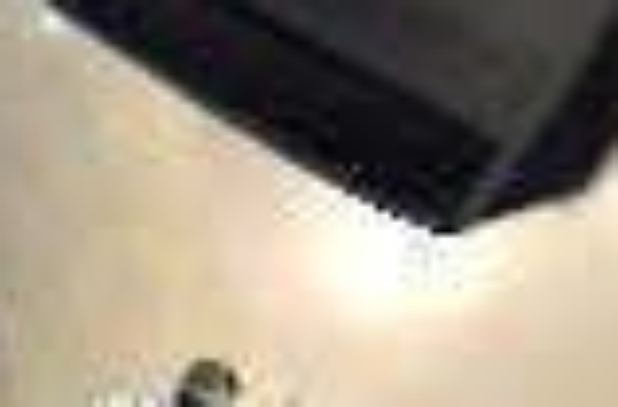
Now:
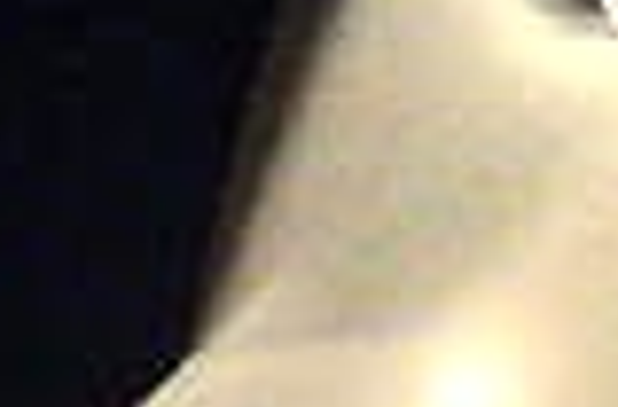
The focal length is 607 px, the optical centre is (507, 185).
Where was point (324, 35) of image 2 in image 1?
out of view
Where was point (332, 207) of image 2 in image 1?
out of view
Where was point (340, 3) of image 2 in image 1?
out of view
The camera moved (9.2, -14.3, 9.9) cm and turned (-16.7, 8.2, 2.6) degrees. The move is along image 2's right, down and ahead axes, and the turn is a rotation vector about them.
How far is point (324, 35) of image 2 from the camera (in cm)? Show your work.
In image 1: out of view, so can't triangulate
Depth by eye ≈ 12.6 cm
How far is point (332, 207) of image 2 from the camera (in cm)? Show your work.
In image 1: out of view, so can't triangulate
Depth by eye ≈ 14.3 cm
